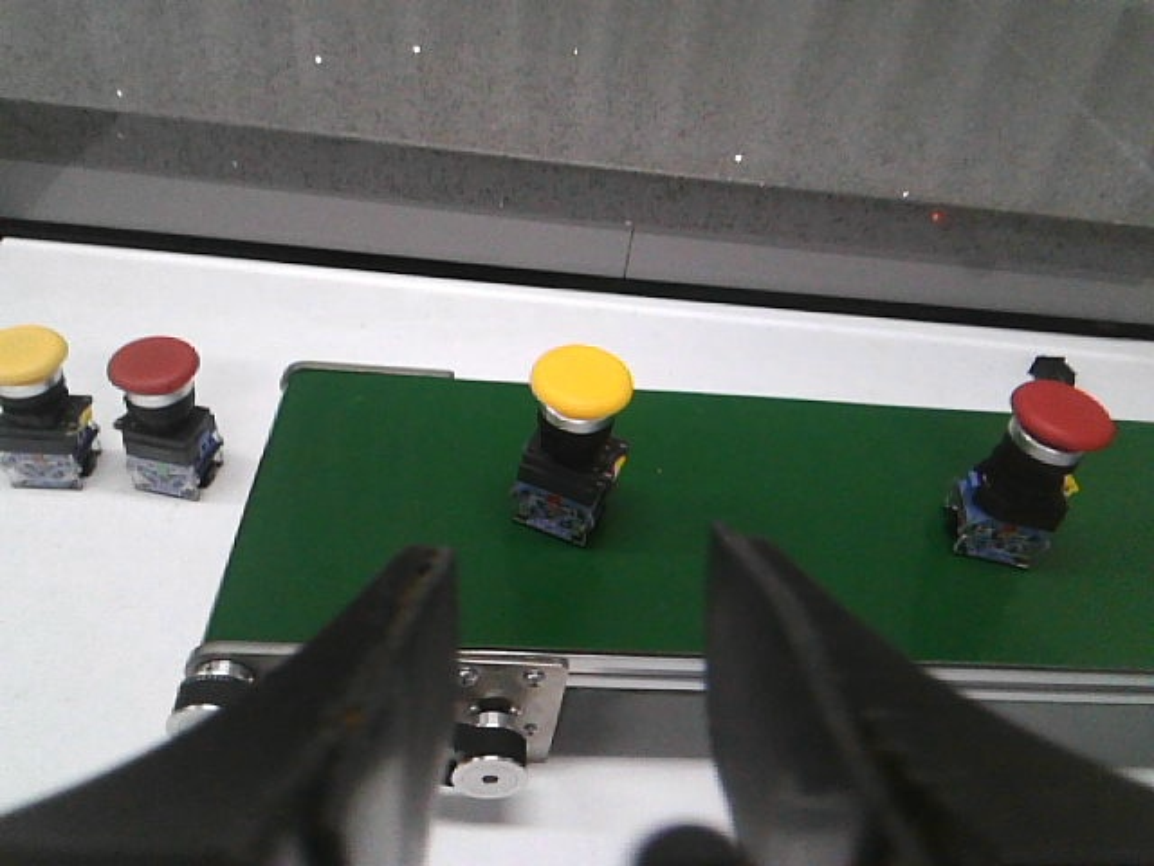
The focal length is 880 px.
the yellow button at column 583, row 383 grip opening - 1.5 inches
